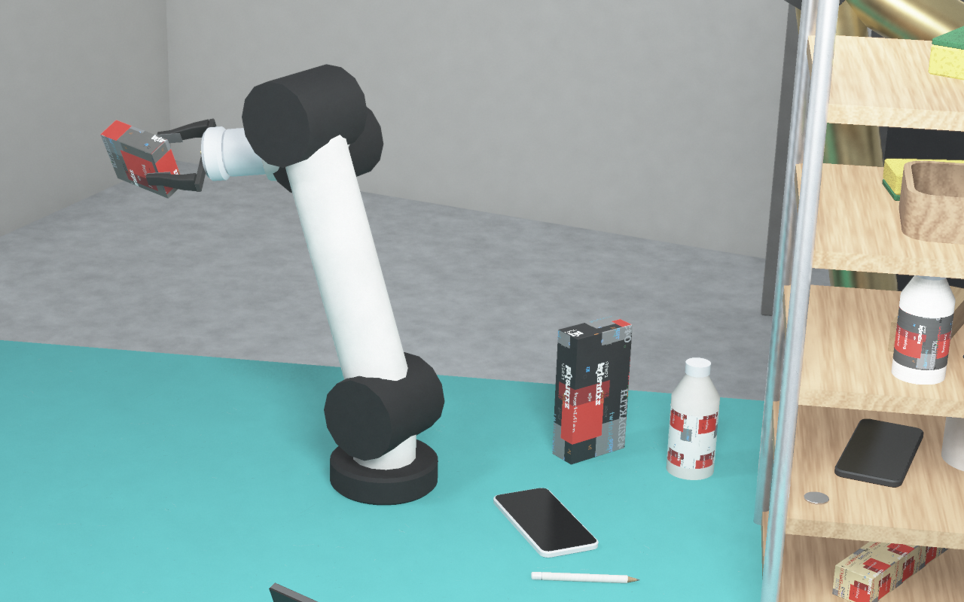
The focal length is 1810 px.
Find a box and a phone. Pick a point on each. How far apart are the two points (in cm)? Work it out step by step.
Box: pixel (591, 389), depth ≈ 220.2 cm
Phone: pixel (880, 453), depth ≈ 189.6 cm
Gap across the image ≈ 28.9 cm
Depth gap = 220.2 - 189.6 = 30.6 cm
Straight-line distance = √(gap across the image² + depth gap²) = √(28.9² + 30.6²) = 42.1 cm
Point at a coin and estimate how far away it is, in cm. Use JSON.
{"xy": [816, 498], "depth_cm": 180.8}
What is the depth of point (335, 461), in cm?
213.2
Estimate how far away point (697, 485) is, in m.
2.18
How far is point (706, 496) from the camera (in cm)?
215.4
